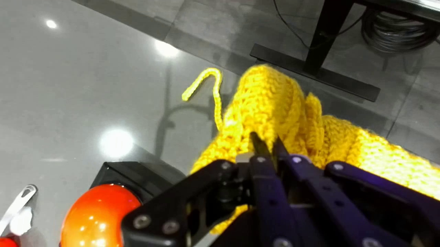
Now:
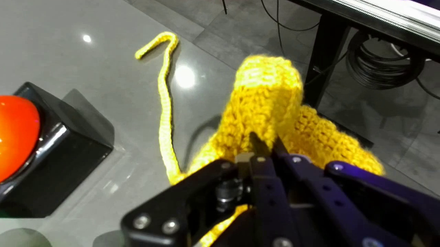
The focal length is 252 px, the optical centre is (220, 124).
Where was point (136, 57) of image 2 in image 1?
[184, 99]
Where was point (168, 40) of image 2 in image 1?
[212, 76]
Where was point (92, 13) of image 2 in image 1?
[117, 54]
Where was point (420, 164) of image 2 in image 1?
[425, 98]
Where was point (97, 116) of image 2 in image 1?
[164, 166]
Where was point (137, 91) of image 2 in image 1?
[196, 135]
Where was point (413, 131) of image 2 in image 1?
[415, 67]
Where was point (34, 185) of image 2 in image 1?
out of view
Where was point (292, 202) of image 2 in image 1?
on the gripper
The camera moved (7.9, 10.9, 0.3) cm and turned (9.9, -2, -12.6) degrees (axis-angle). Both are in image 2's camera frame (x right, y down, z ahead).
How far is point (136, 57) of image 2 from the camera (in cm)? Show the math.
Match in image 1: (184, 99)
Lens distortion: small
With the camera's turn undone = (184, 99) rotated by (-9.9, 2, 12.6) degrees = (195, 136)
Parallax in y = 136 − 57 = 79 px
Pixels from centre = 136 − 124 = 12 px
Depth = (focal length × move down − pixels from centre × move ahead) ÷ parallax = (252 × 10.9 − 12 × 0.3) ÷ 79 = (2746.8 − 3.6) ÷ 79 = 2743.2 ÷ 79 = 34.7 cm
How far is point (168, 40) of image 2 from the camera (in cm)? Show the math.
Match in image 1: (212, 76)
Lens distortion: small
With the camera's turn undone = (212, 76) rotated by (-9.9, 2, 12.6) degrees = (227, 120)
Parallax in y = 120 − 40 = 80 px
Pixels from centre = 120 − 124 = -4 px
Depth = (focal length × move down − pixels from centre × move ahead) ÷ parallax = (252 × 10.9 − (-4) × 0.3) ÷ 80 = (2746.8 − (-1.2)) ÷ 80 = 2748 ÷ 80 = 34.4 cm
